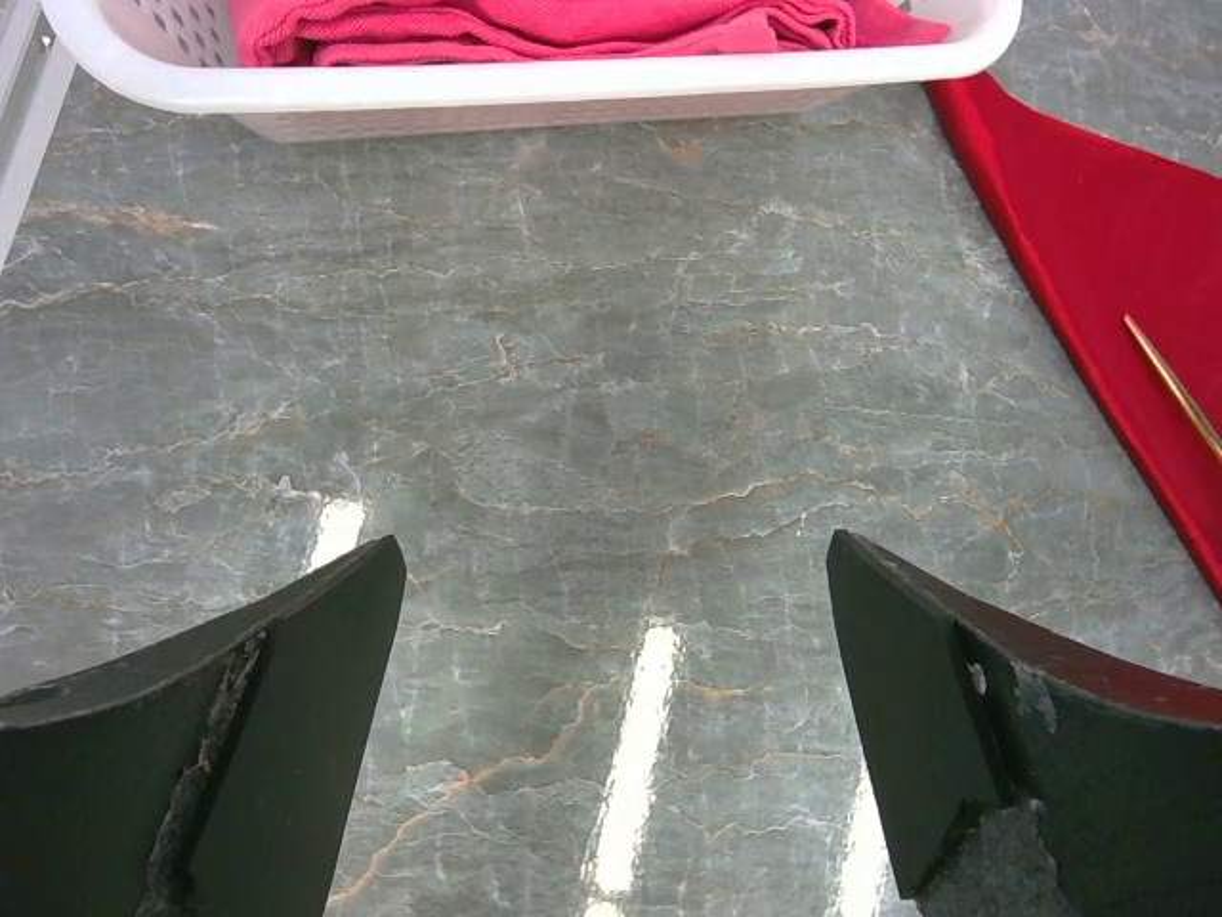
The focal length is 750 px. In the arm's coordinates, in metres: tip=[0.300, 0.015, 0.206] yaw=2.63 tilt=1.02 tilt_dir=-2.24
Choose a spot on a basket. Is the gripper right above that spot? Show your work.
Basket: pixel (159, 37)
Where the gripper would land: (513, 552)
Offset right in the image ≈ -0.130 m
Offset up in the image ≈ 0.175 m
Image right, in the arm's axes = (cos(yaw), sin(yaw)) = (cos(2.63), sin(2.63)) = (-0.872, 0.490)
Image up, in the arm's axes = (-sin(yaw), cos(yaw)) = (-0.490, -0.872)
Move = offset right · image right + offset up · image up = -0.130 · (-0.872, 0.490) + 0.175 · (-0.490, -0.872) = (0.028, -0.216) m
Goal = tip + move = (0.300, 0.015) + (0.028, -0.216) = (0.328, -0.201) m
Length of the move = √(0.028² + (-0.216)²) = 0.218 m
Lined up (within 0.02 m)? 0.218 ≥ 0.02, so no
